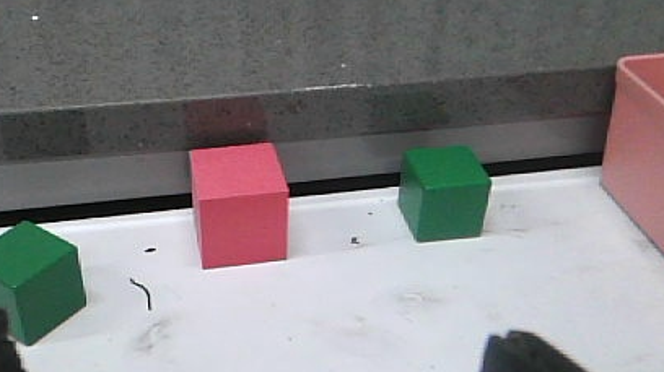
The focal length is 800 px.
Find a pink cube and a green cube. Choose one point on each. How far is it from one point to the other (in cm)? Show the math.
Pink cube: pixel (240, 189), depth ≈ 52.6 cm
Green cube: pixel (26, 276), depth ≈ 47.2 cm
Offset in the image plane ≈ 13.5 cm
Depth offset = 52.6 − 47.2 = 5.4 cm
Total distance = √(offset in the image plane² + depth offset²) = √(13.5² + 5.4²) = 14.5 cm
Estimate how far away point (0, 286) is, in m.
0.472
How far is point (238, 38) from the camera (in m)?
0.632
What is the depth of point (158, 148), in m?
0.576
